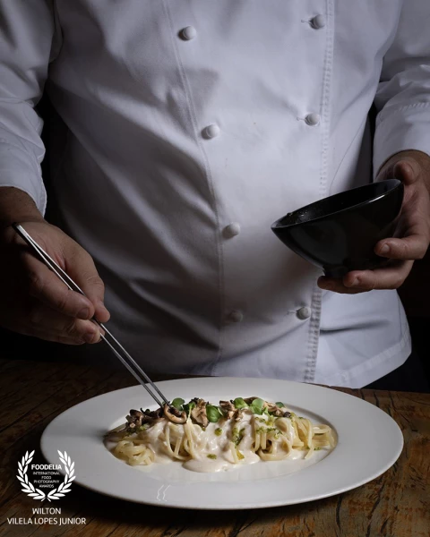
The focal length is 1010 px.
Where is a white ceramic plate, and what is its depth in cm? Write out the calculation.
Position in the image: (243, 482)
Opposite edges: (41, 447), (401, 445)
Size in pixels = sqrt((401 - 41)^2 + (447 - 445)^2) = 360 px
Actual size ≈ 29.8 cm
Depth = focal length * actual size / size in pixels = 1010 * 29.8 / 360 = 83.6 cm
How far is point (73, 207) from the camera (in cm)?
118.3
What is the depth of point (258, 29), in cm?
106.6
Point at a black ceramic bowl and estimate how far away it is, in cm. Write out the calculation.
Position in the image: (344, 227)
Opposite edges: (290, 248), (400, 205)
Size in pixels = sqrt((400 - 290)^2 + (248 - 205)^2) = 118 px
Actual size ≈ 10.9 cm
Depth = focal length * actual size / size in pixels = 1010 * 10.9 / 118 = 93.3 cm
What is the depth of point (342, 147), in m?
1.13
